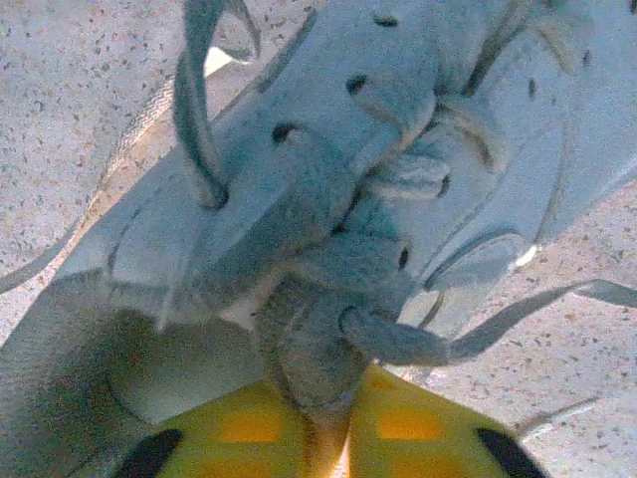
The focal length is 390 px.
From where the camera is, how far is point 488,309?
154 mm

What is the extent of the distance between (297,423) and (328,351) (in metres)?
0.013

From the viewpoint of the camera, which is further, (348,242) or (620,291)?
(620,291)

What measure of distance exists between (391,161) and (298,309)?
0.033m

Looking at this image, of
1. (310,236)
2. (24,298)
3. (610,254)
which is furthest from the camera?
(24,298)

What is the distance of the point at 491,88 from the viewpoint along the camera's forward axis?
86mm

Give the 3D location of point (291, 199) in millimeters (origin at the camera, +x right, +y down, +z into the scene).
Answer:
(-5, -7, 66)

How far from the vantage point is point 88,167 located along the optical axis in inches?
6.81

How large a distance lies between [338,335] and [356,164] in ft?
0.102

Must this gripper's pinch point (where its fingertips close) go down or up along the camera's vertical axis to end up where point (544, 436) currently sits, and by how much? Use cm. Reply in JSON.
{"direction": "down", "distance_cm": 4.7}

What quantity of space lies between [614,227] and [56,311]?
0.564 feet

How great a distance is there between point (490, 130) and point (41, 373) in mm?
107

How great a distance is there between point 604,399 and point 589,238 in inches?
2.63

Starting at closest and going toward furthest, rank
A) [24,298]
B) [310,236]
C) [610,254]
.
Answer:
[310,236]
[610,254]
[24,298]

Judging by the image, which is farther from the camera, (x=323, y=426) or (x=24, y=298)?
(x=24, y=298)

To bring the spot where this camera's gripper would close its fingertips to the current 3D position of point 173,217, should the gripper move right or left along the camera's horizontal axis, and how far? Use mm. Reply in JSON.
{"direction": "left", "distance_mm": 27}

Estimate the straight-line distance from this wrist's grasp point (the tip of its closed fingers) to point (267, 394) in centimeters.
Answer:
2.1

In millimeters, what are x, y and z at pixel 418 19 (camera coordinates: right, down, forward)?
(20, -46, 80)

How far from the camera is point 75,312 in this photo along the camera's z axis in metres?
0.075

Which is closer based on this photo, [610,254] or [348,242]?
[348,242]

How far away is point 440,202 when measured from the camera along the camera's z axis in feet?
0.270

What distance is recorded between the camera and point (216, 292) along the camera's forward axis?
0.063 m

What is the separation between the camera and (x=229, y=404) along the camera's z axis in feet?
0.238

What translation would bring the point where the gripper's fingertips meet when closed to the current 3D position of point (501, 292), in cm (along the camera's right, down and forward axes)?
(7.0, -1.5, 5.9)

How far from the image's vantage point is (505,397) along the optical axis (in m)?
0.161

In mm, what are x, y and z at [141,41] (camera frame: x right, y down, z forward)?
(-72, -82, 156)

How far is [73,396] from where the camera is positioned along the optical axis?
3.25 inches
